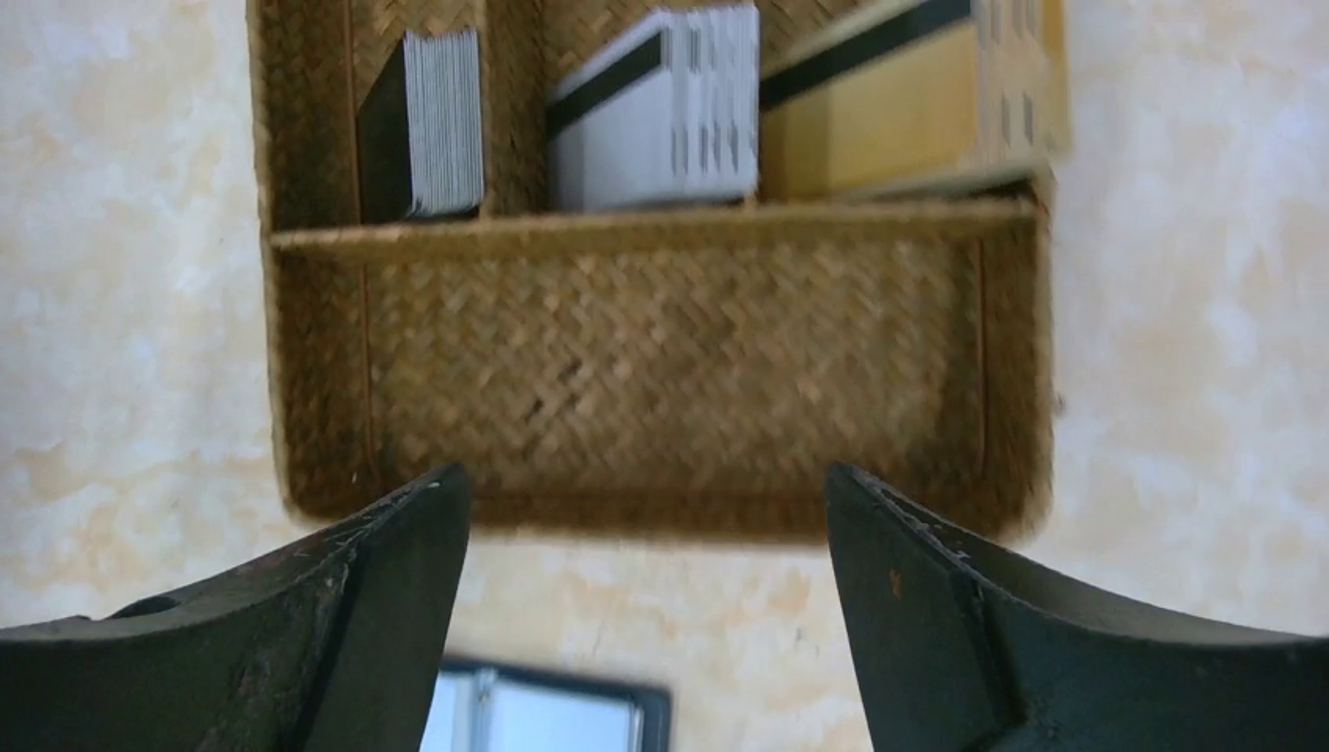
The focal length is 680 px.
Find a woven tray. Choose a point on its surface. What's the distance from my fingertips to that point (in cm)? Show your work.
Where the fingertips would meet: pixel (646, 474), depth ≈ 14.9 cm
Woven tray: pixel (643, 359), depth ≈ 27.4 cm
Forward = object depth - fingertip depth = 27.4 - 14.9 = 12.5 cm
Right of the fingertips ≈ -0.5 cm
Down from the fingertips ≈ -2.9 cm
Total distance = √(forward² + right² + down²) = √(12.5² + (-0.5)² + (-2.9)²) = 12.8 cm
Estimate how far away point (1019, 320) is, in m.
0.214
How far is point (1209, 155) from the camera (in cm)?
24.0
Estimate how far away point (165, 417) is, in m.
0.310
